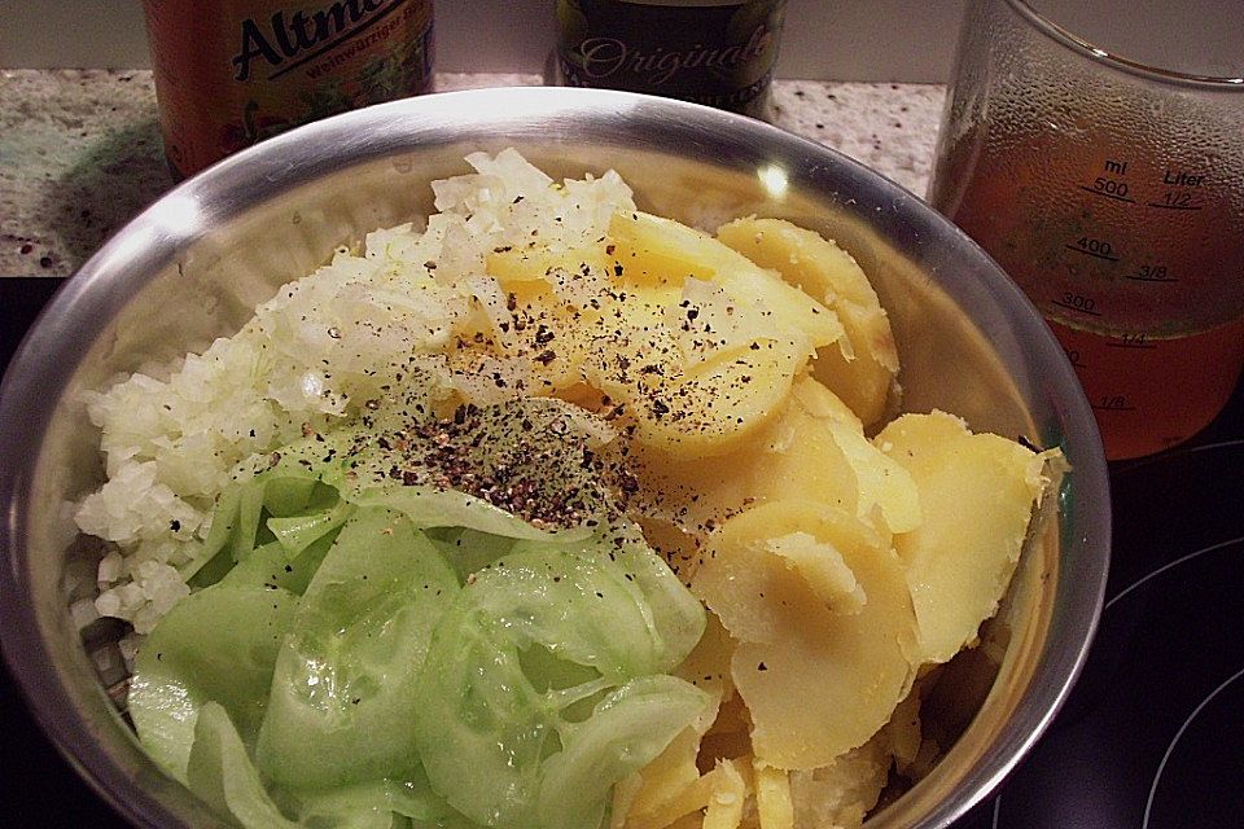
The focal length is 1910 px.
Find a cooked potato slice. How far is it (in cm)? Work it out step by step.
Position in the image: (809, 631)
Endpoints: (772, 504), (842, 753)
Span in pixels = sqrt((842 - 772)**2 + (753 - 504)**2) = 259 px
Actual span ~ 5.0 cm
Distance from the camera = focal length * actual span / span in pixels = 1910 * 5.0 / 259 = 36.9 cm
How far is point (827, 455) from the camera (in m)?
0.395
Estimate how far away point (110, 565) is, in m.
0.391
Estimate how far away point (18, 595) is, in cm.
36.3
